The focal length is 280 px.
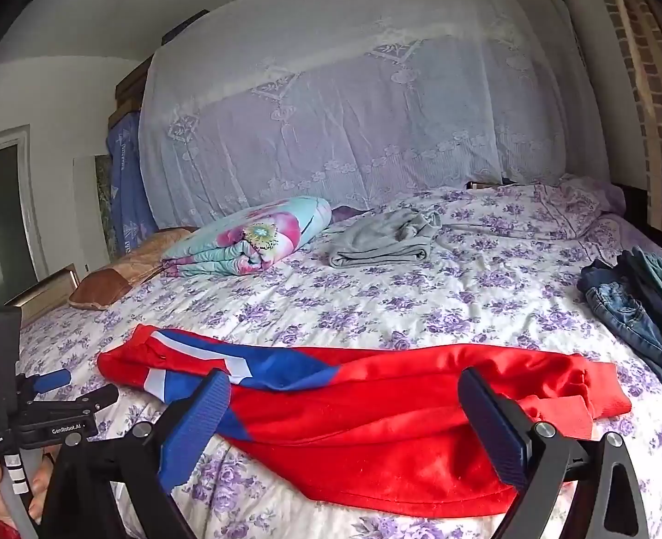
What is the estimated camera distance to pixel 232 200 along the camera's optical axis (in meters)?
1.103

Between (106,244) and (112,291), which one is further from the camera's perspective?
(106,244)

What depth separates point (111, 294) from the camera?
0.667 m

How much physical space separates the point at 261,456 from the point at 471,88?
972mm

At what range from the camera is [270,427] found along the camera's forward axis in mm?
216

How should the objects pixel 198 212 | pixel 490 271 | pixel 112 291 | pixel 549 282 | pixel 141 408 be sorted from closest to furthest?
pixel 141 408 < pixel 549 282 < pixel 490 271 < pixel 112 291 < pixel 198 212

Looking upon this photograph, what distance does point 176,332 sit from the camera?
1.275ft

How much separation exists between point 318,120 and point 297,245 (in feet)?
1.525

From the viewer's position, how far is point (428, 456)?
0.168 metres

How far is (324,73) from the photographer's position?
827 mm

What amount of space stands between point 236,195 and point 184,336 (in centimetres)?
82.6

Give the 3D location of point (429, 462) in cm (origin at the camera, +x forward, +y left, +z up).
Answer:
(16.3, -7.1, -13.9)

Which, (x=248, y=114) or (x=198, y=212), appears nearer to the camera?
(x=248, y=114)

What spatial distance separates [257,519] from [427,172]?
2.945 ft

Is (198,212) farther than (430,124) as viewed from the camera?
Yes

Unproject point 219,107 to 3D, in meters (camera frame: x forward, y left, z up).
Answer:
(0.946, 0.447, 0.650)

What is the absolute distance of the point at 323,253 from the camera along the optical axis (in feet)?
2.463

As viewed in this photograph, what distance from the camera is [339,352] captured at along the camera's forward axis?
1.021 feet

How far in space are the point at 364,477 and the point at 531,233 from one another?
0.692 meters

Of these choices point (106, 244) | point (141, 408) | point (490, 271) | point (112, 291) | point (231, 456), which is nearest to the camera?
point (231, 456)

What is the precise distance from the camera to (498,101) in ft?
2.097

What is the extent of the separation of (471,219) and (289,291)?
19.90 inches

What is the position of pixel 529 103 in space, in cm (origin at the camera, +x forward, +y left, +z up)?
(60.6, -59.4, 52.8)
